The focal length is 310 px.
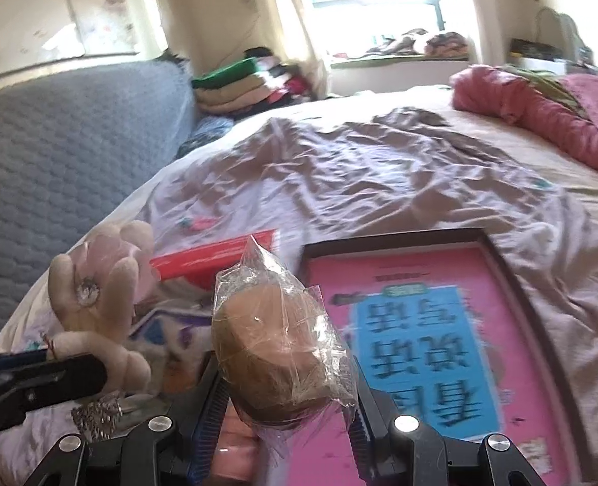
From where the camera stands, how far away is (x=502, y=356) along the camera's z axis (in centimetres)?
21.9

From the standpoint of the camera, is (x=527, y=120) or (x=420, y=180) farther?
(x=527, y=120)

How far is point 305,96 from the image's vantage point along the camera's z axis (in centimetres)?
240.1

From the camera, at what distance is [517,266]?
297 mm

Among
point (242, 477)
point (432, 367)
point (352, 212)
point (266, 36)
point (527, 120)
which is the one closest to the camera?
point (242, 477)

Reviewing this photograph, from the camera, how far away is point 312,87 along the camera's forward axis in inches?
97.10

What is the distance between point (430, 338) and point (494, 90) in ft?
3.33

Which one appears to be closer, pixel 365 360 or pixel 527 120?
pixel 365 360

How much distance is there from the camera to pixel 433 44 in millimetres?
2371

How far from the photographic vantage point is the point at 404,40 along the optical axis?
8.598ft

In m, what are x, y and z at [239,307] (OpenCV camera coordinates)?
(-0.017, 0.019, 0.089)

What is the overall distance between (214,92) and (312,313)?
2.04 metres

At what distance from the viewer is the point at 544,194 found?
1.355 feet

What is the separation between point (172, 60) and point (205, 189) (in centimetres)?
155.5

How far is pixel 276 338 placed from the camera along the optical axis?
80 mm

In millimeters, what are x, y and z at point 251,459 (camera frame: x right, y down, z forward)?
(-30, 140, 169)

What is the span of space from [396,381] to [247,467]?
5.31 inches

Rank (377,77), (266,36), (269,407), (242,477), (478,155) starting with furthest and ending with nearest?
(377,77), (266,36), (478,155), (242,477), (269,407)

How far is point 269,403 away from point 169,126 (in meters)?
1.58

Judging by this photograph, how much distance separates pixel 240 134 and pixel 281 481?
1.38 m

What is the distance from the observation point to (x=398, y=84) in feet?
8.65

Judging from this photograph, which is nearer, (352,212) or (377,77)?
(352,212)

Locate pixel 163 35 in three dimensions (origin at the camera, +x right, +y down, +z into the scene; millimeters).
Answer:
(-1001, -1646, 1886)
